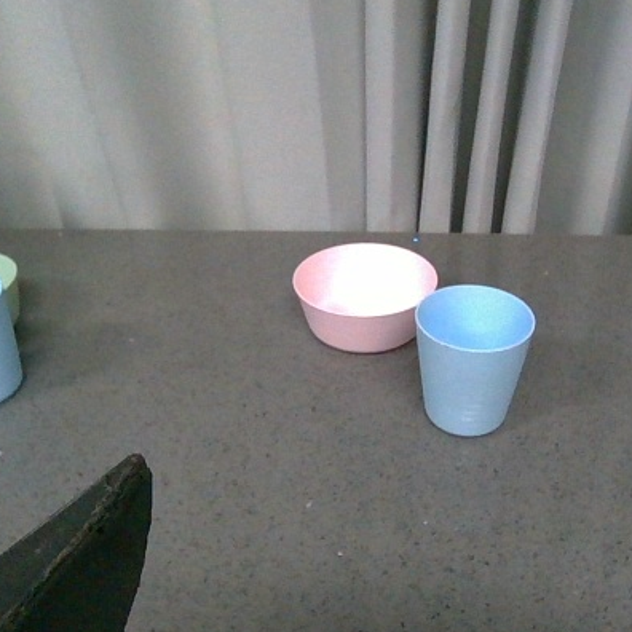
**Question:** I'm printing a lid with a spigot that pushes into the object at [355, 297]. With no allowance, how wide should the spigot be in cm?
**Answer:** 12.1

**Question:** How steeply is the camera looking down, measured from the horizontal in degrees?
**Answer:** 31

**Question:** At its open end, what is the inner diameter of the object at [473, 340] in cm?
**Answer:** 7.2

